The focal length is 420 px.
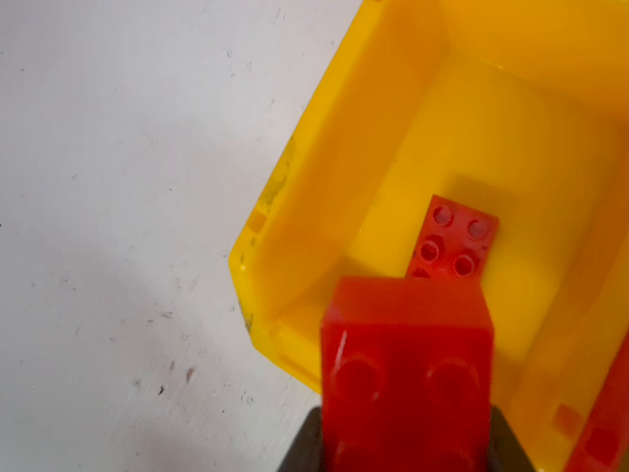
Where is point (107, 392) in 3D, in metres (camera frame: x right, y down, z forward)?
(-0.115, 0.082, 0.284)

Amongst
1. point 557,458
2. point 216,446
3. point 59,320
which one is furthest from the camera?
point 59,320

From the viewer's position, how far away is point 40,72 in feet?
1.117

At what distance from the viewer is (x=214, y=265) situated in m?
0.261

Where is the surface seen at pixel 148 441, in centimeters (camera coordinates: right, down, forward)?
(-8.7, 10.4, 26.8)

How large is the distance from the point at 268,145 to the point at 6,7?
0.864ft

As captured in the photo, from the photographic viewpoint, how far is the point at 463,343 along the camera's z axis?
70 millimetres

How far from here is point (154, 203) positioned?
0.932ft

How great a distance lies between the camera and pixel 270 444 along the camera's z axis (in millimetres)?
236

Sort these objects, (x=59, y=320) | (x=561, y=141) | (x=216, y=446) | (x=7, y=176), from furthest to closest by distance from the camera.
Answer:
(x=7, y=176)
(x=59, y=320)
(x=216, y=446)
(x=561, y=141)

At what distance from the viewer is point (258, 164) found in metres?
0.255

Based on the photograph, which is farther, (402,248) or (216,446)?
(216,446)

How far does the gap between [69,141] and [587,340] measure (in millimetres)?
331

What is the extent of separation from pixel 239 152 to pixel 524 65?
6.54 inches

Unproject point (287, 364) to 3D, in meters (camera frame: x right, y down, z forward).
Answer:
(-0.009, 0.051, 0.196)

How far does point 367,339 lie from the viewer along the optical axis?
73mm

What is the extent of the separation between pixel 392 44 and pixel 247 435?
197 mm

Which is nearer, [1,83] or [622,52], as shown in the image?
[622,52]

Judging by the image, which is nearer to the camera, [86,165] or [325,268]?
[325,268]

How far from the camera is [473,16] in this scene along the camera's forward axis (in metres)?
0.165

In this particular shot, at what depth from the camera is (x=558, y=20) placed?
13.3cm

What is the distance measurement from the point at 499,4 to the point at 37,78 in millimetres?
331

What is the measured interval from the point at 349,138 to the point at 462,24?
7.6 centimetres
